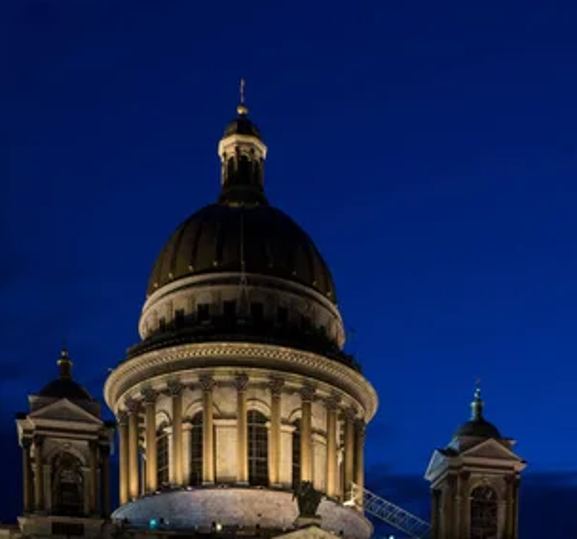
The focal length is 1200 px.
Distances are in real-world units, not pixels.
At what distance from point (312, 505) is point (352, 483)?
15.2 m

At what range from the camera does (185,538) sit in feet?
176

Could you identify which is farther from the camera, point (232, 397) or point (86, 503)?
point (232, 397)

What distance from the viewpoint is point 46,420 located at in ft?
175

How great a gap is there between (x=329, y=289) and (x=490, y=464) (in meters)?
17.8

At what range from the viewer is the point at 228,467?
61.7 m

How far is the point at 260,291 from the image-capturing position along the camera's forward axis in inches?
2626

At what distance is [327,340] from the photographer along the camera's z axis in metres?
67.5

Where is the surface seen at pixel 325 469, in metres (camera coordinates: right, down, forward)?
(2.01, 10.91, 64.77)

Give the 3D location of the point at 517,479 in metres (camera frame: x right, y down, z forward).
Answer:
(11.07, 10.12, 57.04)

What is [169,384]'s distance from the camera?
64010 mm

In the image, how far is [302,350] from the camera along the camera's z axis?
64138 millimetres

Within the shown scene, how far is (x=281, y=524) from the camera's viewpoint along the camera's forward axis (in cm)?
5964

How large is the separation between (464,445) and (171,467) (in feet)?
51.4

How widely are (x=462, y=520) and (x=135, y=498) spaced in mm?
18392

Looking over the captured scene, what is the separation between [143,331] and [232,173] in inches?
432

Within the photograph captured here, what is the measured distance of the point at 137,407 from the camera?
2605 inches

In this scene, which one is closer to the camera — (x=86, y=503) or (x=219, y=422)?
(x=86, y=503)

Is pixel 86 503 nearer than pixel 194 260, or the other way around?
pixel 86 503

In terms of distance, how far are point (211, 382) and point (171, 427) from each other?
3264 mm

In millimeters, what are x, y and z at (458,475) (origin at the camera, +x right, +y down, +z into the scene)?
(8083, 9781, 56244)
